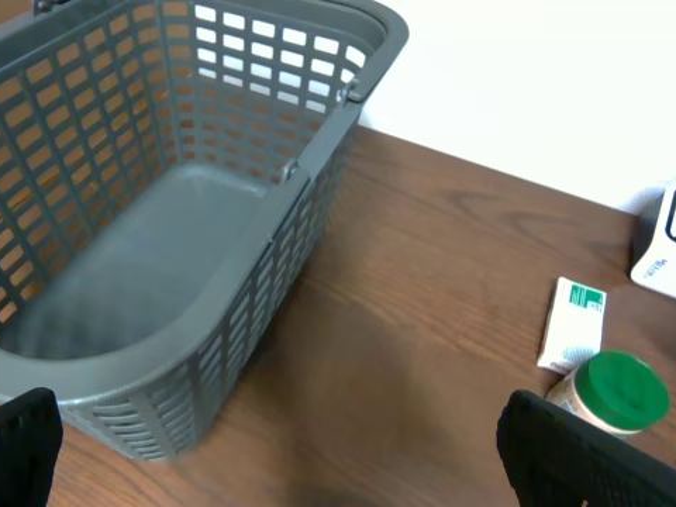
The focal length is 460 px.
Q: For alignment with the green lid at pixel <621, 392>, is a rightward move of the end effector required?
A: Yes
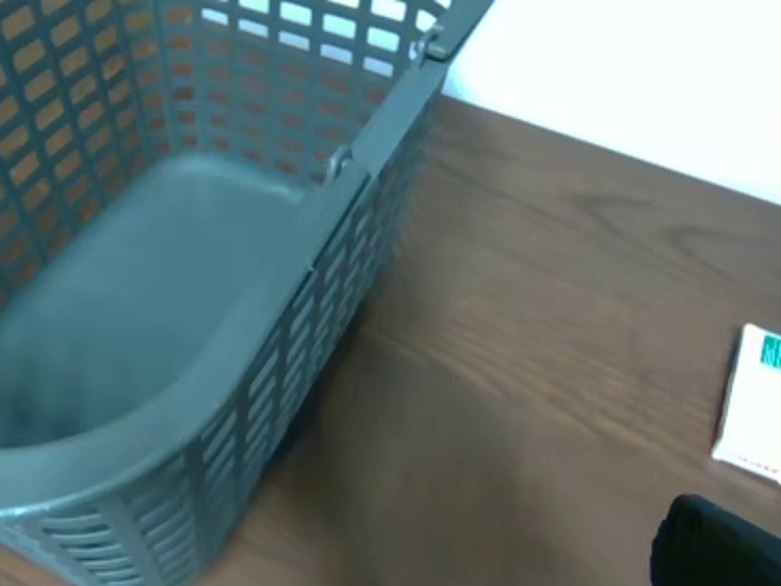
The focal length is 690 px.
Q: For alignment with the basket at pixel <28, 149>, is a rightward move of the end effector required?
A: No
